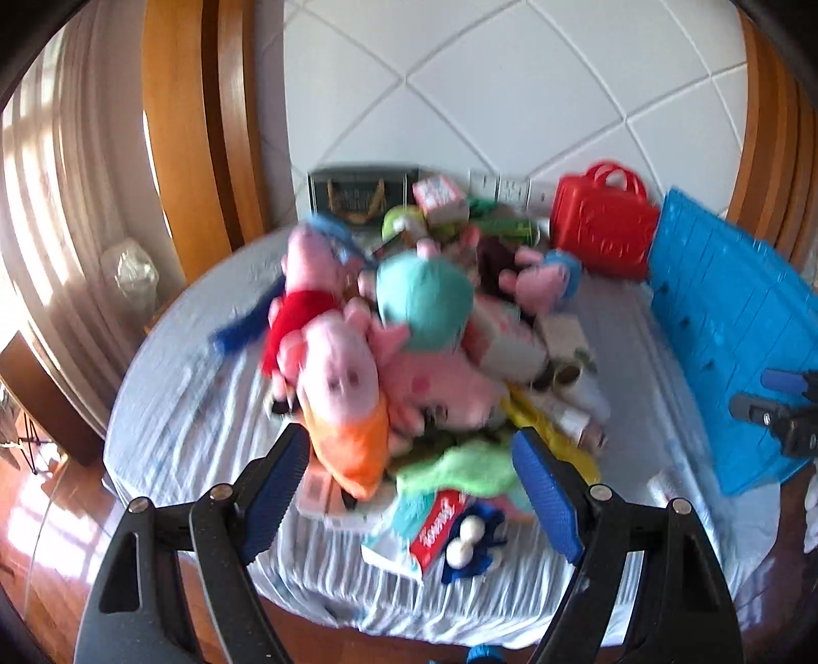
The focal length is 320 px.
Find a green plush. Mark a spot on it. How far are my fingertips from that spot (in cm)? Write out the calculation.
Where the fingertips would meet: at (408, 427), depth ≈ 13.1 cm
Green plush: at (422, 291), depth ≈ 28.2 cm
Forward = object depth − fingertip depth = 28.2 − 13.1 = 15.1 cm
Right of the fingertips ≈ 1.2 cm
Down from the fingertips ≈ -8.3 cm
Total distance = √(forward² + right² + down²) = √(15.1² + 1.2² + (-8.3)²) = 17.3 cm
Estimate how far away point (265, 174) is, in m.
0.797
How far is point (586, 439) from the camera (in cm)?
32.5
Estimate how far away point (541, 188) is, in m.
0.722
